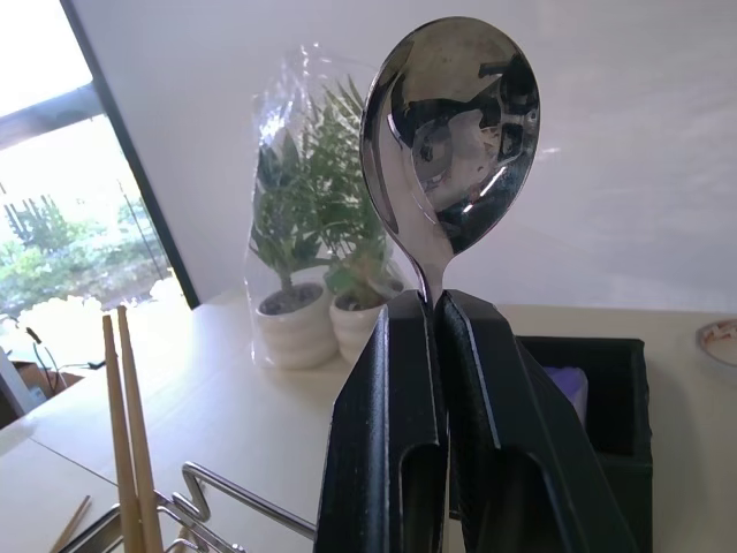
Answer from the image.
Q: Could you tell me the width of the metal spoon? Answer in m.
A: approximately 0.042m
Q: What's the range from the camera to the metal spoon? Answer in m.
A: approximately 0.104m
